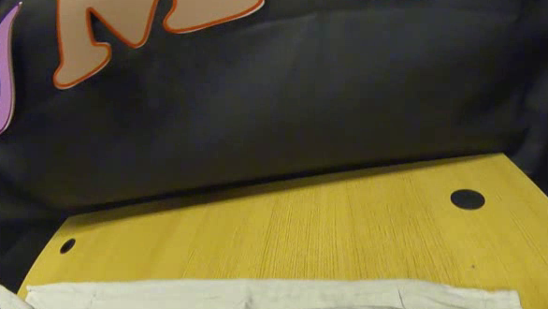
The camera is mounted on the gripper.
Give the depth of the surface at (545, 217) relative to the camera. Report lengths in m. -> Looks like 0.300 metres.
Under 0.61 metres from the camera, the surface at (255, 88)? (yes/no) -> Yes.
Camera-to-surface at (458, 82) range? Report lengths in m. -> Estimated at 0.421 metres.
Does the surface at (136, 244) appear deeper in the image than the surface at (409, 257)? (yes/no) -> Yes.
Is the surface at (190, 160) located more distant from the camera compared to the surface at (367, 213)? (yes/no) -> Yes.
